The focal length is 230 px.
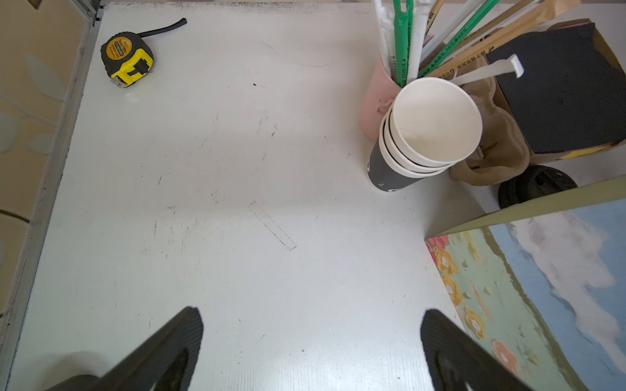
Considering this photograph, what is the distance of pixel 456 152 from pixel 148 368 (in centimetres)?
25.0

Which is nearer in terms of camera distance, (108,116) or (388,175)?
(388,175)

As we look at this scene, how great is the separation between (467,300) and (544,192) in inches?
7.02

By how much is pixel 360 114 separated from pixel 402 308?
0.28 metres

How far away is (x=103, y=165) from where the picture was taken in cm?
34.2

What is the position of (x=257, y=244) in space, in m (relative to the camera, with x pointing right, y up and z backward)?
(-0.078, -0.064, -0.320)

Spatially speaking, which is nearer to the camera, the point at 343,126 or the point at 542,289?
the point at 542,289

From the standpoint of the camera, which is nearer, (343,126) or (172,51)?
(343,126)

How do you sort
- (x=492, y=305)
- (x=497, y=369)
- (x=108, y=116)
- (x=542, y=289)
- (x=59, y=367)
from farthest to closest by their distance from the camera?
(x=108, y=116) → (x=59, y=367) → (x=492, y=305) → (x=542, y=289) → (x=497, y=369)

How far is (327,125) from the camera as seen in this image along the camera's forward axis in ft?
1.22

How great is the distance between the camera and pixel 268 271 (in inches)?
12.26

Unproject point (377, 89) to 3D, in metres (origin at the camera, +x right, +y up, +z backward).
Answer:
(0.084, 0.129, -0.294)

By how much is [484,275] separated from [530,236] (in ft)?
0.24

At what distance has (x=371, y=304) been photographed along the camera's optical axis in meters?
0.31

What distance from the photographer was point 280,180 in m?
0.34

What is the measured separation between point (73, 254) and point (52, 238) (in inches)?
1.56

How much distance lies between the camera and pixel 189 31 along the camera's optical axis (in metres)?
0.41

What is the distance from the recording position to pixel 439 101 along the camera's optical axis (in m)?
0.23

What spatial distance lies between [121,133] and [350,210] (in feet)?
1.23

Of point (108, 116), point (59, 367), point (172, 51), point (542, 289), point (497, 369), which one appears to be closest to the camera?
point (497, 369)

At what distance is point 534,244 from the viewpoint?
179 mm

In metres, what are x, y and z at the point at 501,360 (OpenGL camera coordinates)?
(0.208, -0.170, -0.252)

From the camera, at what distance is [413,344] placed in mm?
296
